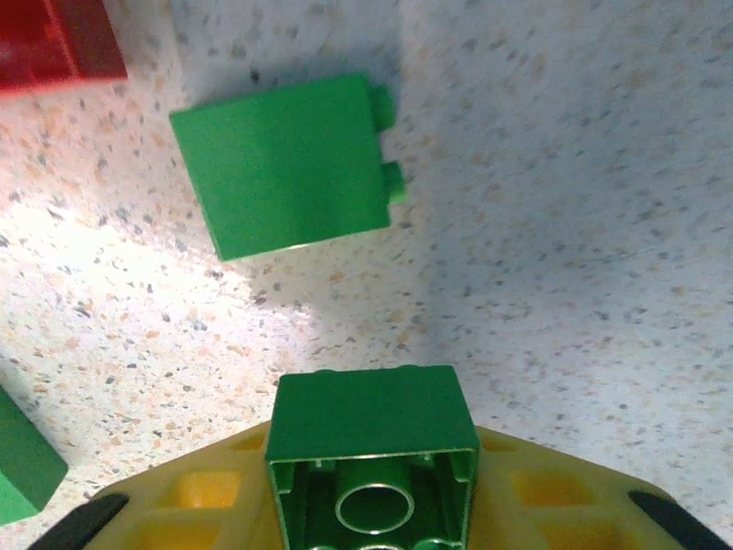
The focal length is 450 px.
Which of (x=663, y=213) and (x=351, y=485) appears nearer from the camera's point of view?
(x=351, y=485)

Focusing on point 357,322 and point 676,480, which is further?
point 676,480

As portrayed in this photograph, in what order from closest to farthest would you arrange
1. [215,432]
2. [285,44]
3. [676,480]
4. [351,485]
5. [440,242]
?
[351,485]
[285,44]
[440,242]
[215,432]
[676,480]

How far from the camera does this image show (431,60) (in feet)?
0.319

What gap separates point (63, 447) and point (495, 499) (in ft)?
0.433

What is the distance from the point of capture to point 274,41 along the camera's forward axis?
93 mm

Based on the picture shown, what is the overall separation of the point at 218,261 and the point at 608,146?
100 mm

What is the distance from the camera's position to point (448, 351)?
0.425ft

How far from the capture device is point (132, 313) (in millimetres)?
117

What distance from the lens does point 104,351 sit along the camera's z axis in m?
0.121

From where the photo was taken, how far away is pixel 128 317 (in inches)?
4.62

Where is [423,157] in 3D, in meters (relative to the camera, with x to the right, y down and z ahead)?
(0.013, -0.029, 0.106)

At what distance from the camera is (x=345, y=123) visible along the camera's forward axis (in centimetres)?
8.7

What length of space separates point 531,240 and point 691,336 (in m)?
0.064

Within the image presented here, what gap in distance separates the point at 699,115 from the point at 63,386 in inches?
7.09

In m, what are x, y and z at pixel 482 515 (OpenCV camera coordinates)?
(0.017, 0.034, 0.065)

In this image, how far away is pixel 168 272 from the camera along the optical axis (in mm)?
113

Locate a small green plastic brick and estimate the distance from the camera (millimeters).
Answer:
(372,413), 71 millimeters
